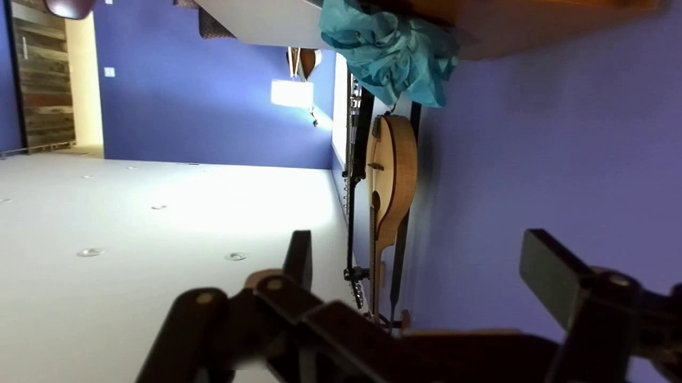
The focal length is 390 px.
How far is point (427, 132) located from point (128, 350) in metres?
1.302

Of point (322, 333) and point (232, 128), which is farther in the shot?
point (232, 128)

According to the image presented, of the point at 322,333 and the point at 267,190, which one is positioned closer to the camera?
the point at 322,333

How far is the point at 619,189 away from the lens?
39.2 cm

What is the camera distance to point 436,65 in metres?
0.385

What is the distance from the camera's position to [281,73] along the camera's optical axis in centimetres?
443.9

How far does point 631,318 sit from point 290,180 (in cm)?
421.0

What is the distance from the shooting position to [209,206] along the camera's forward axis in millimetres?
3196

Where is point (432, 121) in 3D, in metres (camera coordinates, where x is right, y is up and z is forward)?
(0.218, 0.179, 0.954)

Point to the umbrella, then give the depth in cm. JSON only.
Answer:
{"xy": [391, 55], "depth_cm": 37.4}

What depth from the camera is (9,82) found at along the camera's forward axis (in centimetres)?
440.4

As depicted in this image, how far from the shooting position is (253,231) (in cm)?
270.8

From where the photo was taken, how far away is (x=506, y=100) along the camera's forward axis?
61.0 centimetres

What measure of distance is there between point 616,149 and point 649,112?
0.047 m

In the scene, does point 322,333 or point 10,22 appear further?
point 10,22

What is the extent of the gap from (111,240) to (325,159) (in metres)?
2.716

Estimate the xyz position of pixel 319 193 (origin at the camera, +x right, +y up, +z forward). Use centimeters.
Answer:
(-23.0, 0.7, 381.8)

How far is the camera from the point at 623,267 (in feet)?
1.266
